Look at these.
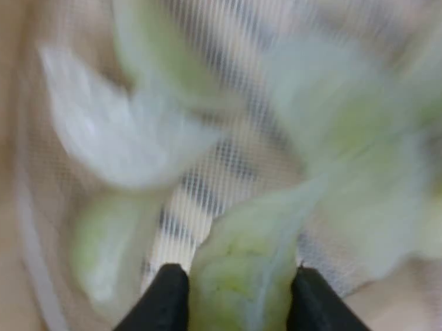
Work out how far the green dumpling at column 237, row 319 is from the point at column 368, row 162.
2.5 inches.
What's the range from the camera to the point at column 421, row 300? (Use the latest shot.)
6.0 inches.
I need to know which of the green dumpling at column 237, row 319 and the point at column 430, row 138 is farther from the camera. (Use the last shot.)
The point at column 430, row 138.
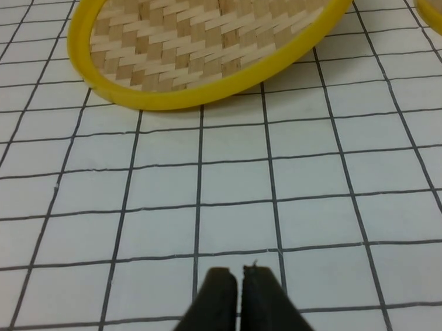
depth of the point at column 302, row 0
17.0 inches.
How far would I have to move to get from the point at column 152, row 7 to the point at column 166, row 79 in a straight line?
4.6 inches.
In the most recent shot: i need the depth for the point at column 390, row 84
16.1 inches.
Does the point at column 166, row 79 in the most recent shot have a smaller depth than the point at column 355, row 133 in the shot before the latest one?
No.
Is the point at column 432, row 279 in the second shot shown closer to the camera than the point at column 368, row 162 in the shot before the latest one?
No.
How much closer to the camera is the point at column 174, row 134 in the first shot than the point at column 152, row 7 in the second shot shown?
14.1 inches.
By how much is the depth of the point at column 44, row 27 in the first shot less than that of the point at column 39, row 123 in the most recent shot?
9.4 inches.
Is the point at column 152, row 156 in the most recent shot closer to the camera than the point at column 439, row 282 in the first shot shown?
No.
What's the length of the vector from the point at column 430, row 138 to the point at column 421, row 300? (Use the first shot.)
1.8 inches.
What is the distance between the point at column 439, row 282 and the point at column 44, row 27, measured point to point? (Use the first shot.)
5.7 inches.
